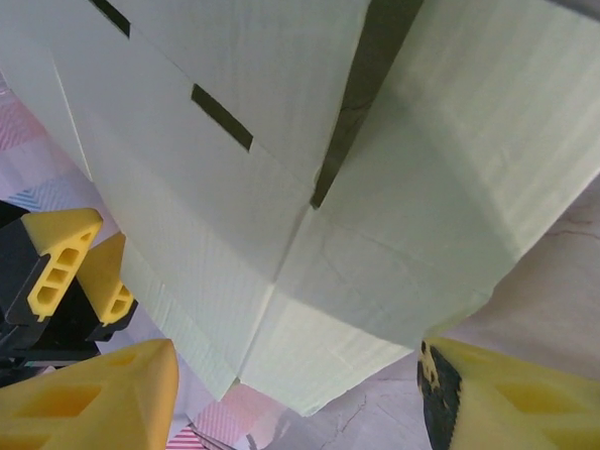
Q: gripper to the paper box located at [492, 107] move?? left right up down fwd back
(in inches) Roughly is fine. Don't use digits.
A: Right: one inch, up: two inches, back: zero inches
